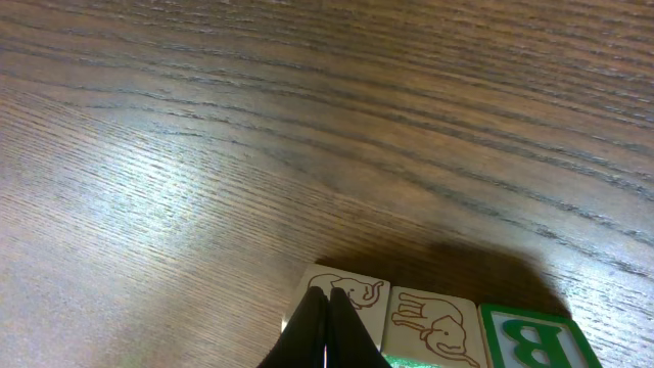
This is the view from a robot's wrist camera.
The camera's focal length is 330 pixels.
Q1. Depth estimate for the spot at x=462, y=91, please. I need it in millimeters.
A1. About 91 millimeters from the camera.

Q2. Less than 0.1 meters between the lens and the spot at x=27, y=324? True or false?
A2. false

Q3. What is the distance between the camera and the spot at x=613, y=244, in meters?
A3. I'd estimate 0.095 meters.

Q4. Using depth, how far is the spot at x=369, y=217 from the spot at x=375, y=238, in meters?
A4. Close to 0.009 meters.

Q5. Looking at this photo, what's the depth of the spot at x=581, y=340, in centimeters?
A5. 9.9 centimeters from the camera.

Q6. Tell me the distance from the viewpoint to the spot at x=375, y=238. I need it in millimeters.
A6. Roughly 116 millimeters from the viewpoint.

